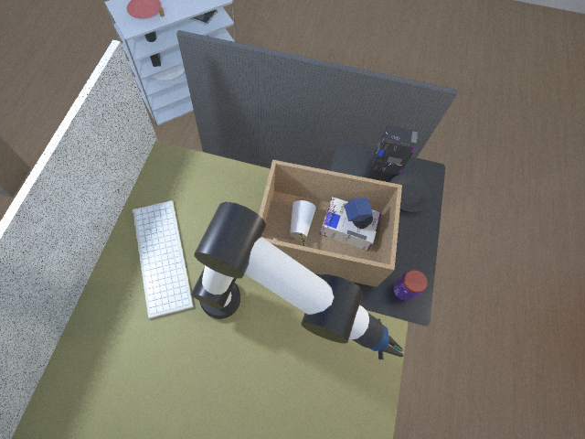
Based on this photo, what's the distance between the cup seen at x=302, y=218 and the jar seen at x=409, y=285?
0.36 m
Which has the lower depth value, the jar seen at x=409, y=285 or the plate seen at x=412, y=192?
the jar
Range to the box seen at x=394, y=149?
1.26 m
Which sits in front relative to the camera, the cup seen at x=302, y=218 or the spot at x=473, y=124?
the cup seen at x=302, y=218
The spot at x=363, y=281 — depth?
1.18 m
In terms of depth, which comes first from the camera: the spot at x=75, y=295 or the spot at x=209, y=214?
the spot at x=75, y=295
